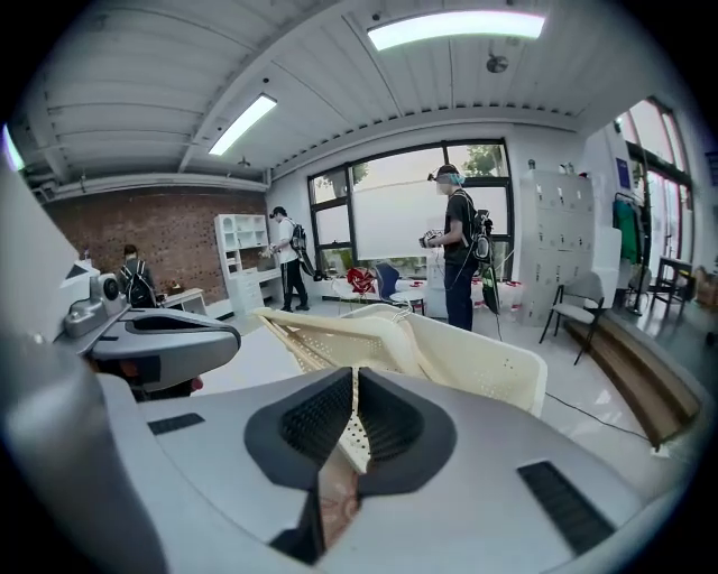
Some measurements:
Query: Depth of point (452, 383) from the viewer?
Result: 10.6in
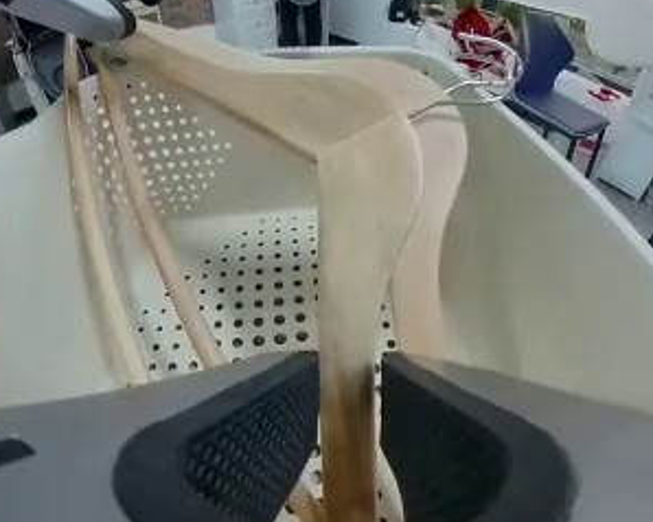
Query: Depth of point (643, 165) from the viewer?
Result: 50.1in
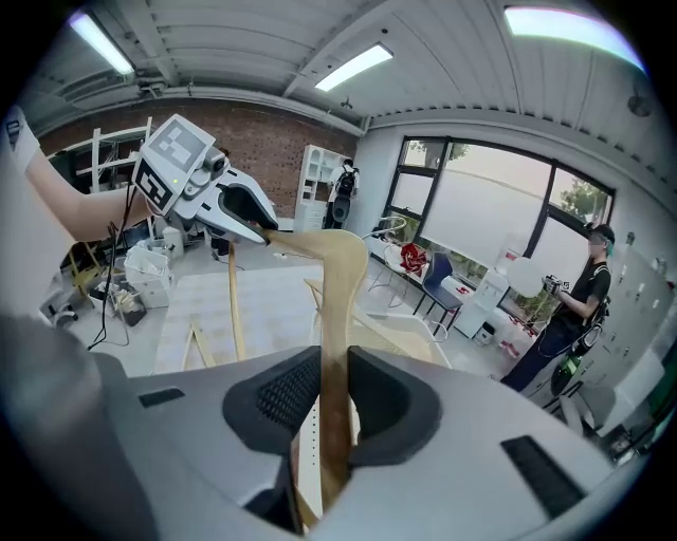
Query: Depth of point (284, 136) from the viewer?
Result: 98.7in
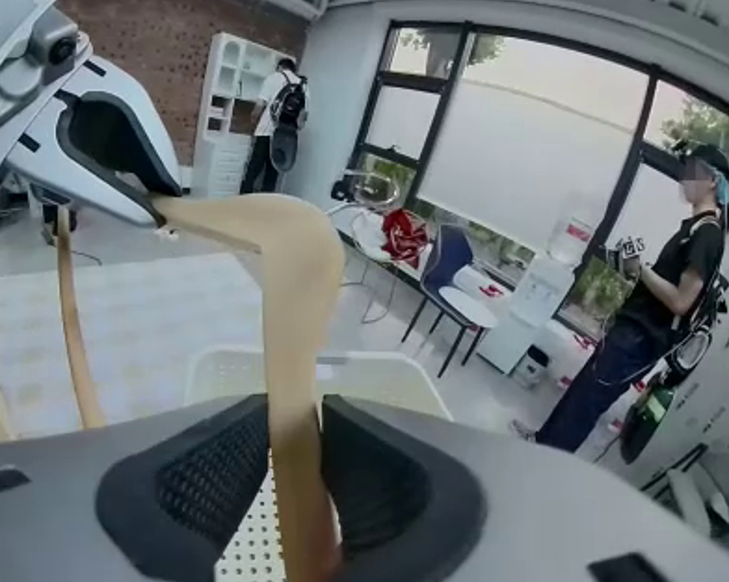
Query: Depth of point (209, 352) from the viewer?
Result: 9.2in
